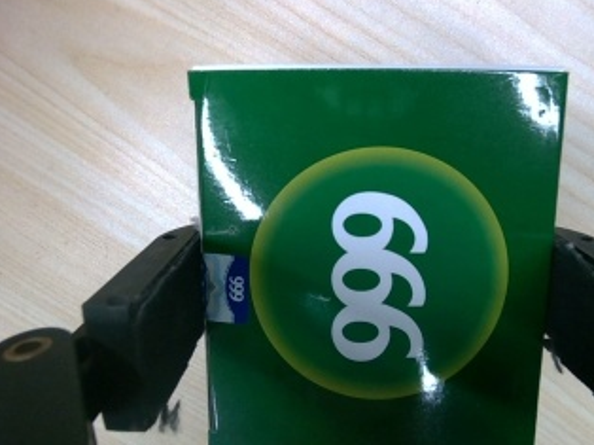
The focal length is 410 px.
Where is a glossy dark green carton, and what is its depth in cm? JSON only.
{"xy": [379, 171], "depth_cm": 7.4}
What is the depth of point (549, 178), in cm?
7.4
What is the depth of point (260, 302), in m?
0.079
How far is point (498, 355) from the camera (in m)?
0.081
